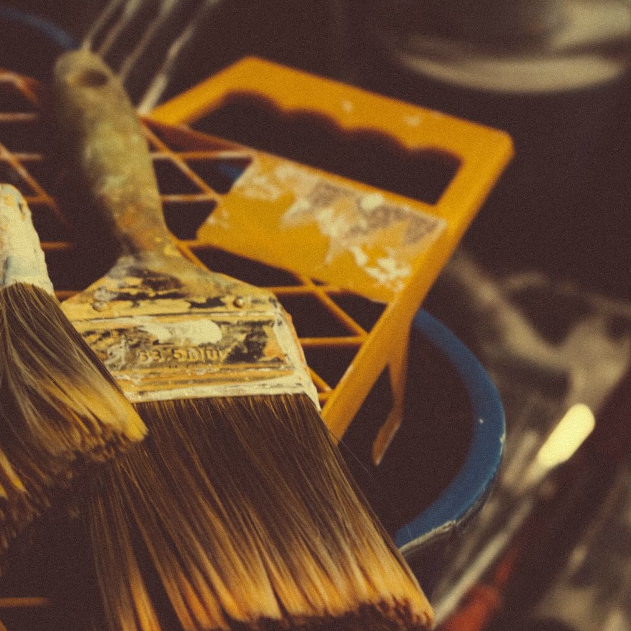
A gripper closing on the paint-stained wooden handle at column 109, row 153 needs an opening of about 3 cm.
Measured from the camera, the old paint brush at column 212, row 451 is 42 cm away.
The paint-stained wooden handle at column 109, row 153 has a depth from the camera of 51 cm.
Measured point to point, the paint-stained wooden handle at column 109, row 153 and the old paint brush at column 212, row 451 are 14 cm apart.
